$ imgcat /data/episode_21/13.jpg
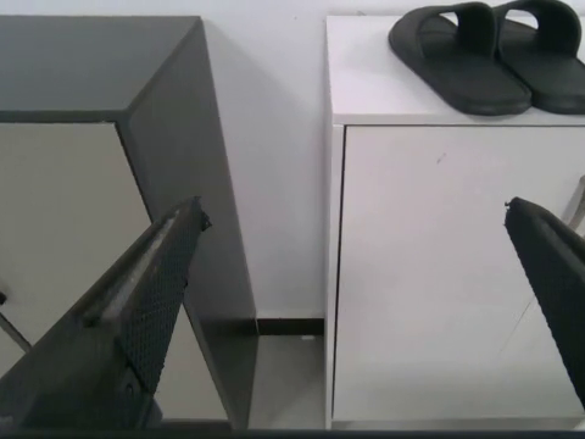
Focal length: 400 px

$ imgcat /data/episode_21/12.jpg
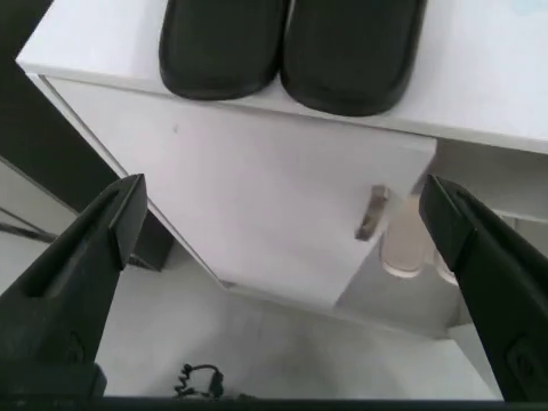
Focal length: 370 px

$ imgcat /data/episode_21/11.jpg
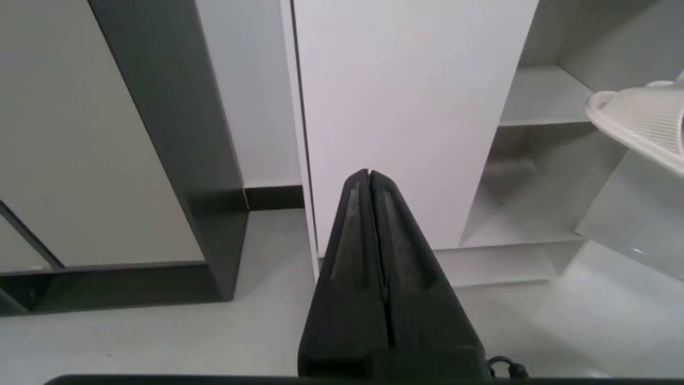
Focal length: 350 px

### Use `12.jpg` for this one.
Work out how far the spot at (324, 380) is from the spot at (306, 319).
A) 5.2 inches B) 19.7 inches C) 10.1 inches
A)

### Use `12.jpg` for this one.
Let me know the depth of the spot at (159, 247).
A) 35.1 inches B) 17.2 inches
A)

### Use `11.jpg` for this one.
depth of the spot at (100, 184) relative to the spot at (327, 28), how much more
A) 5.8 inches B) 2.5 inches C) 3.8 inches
C)

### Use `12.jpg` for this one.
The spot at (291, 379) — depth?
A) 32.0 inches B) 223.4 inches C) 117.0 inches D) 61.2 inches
A)

